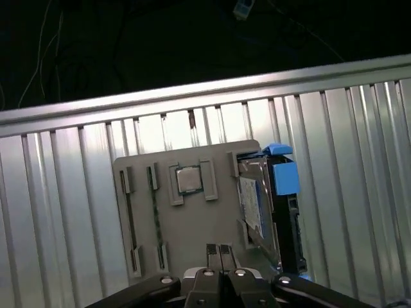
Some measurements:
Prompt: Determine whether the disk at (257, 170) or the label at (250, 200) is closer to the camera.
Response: the disk

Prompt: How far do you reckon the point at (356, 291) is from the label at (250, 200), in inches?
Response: approx. 9.6 in

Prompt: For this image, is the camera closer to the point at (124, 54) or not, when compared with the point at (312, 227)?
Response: no

